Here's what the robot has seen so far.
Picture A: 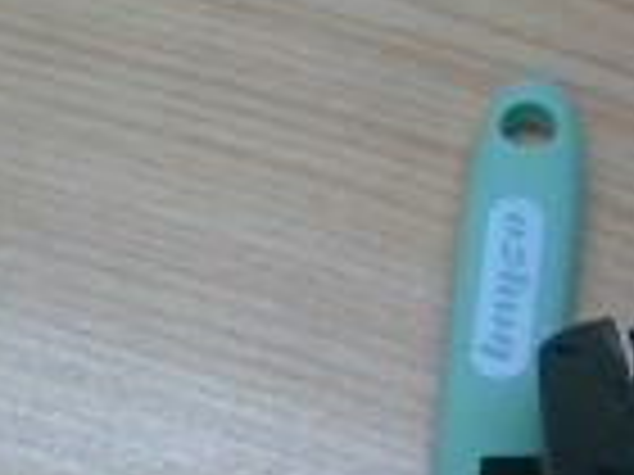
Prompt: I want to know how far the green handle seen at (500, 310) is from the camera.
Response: Close to 0.105 m.

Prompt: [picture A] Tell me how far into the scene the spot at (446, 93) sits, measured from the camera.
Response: Looks like 0.143 m.

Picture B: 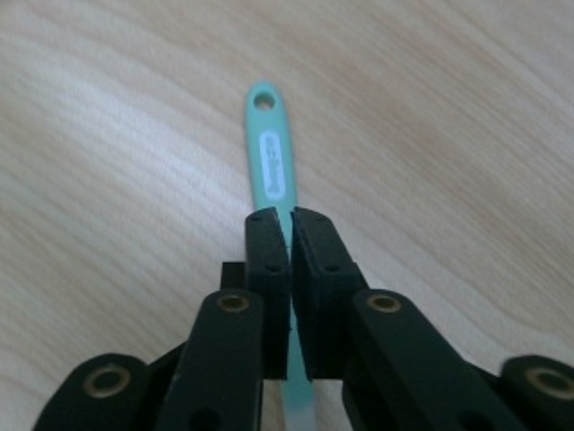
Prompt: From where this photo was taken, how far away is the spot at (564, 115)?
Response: It's about 0.156 m away.

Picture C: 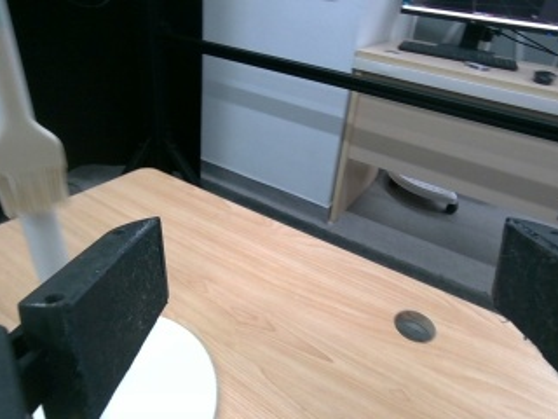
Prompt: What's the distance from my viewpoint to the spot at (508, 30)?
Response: About 1.504 m.

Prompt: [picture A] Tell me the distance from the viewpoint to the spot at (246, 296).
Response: The camera is 0.134 m from the spot at (246, 296).

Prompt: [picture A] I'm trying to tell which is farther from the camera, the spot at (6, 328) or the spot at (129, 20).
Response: Probably the spot at (129, 20).

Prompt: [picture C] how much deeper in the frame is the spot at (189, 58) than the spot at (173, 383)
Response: Estimated 1.079 m.

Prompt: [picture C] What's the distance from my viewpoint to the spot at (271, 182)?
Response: It's 1.788 m away.

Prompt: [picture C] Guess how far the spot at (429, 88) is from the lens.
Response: About 1.251 m.

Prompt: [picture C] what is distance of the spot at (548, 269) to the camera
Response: It's about 0.076 m away.

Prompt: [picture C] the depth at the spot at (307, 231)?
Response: Approximately 1.641 m.

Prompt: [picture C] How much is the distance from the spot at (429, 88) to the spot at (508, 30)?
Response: Roughly 0.602 m.

